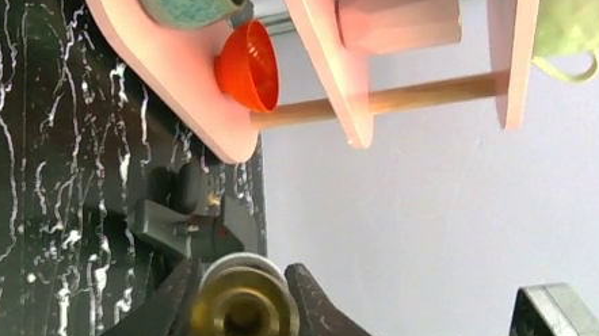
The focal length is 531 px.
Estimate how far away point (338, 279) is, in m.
0.877
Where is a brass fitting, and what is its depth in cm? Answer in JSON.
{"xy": [240, 316], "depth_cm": 12.3}
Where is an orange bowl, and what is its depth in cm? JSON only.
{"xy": [249, 68], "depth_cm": 59.8}
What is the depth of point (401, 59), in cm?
86.4
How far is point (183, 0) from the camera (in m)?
0.472
